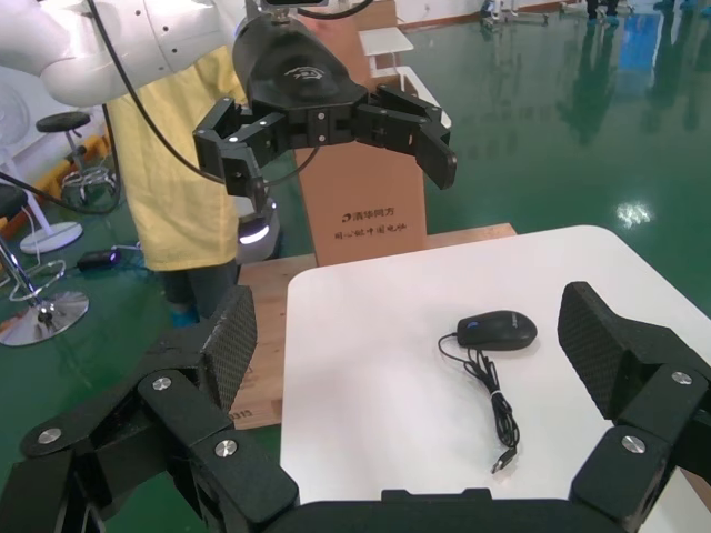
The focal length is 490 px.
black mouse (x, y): (497, 329)
